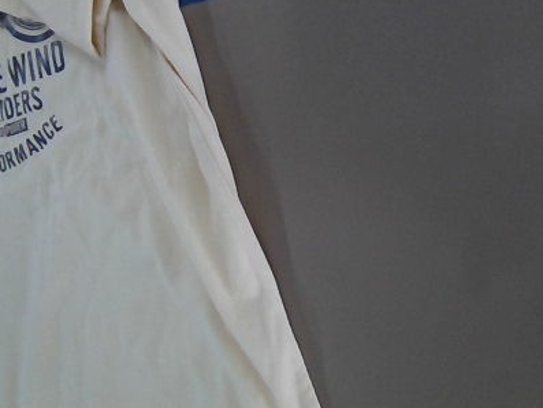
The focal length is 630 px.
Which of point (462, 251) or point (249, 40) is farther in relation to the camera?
point (249, 40)

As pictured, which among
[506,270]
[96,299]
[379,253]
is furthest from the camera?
[96,299]

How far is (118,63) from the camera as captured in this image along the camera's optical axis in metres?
0.33

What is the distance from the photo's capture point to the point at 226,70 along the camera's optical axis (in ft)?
1.01

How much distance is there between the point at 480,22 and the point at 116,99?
0.597 feet

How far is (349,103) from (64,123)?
162 millimetres

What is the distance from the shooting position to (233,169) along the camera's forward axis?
0.31 meters

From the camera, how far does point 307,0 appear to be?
0.29 meters

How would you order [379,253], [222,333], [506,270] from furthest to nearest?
[222,333] > [379,253] > [506,270]

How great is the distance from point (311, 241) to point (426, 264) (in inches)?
2.15

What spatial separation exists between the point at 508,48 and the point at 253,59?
0.11 metres

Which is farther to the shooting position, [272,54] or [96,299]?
[96,299]

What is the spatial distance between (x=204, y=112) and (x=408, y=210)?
0.11m

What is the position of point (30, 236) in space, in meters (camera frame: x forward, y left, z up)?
(0.367, 0.137, -0.019)

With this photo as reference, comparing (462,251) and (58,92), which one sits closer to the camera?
(462,251)

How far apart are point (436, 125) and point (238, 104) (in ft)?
0.31

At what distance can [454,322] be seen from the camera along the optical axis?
0.27m

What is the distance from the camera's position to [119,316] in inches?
13.49

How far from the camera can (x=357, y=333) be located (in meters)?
0.29

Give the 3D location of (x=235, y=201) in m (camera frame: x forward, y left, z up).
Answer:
(0.299, 0.017, 0.001)

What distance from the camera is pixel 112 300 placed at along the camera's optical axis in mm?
344

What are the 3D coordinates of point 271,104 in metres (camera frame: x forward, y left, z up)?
(0.299, 0.000, 0.047)

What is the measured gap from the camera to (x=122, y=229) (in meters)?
0.34
